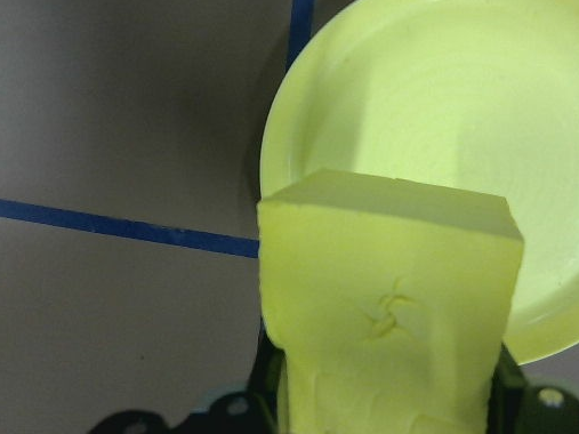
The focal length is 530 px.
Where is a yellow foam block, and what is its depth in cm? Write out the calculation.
Pixel: (388, 310)
Edges: (262, 302), (511, 302)
Size in pixels = 511 - 262 = 249 px
Physical size ≈ 5.9 cm
Depth = focal length * physical size / size in pixels = 530 * 5.9 / 249 = 12.6 cm
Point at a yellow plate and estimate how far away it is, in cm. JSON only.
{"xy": [519, 113], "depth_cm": 23.4}
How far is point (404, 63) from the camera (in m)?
0.233
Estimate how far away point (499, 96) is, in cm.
23.3
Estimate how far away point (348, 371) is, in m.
0.129
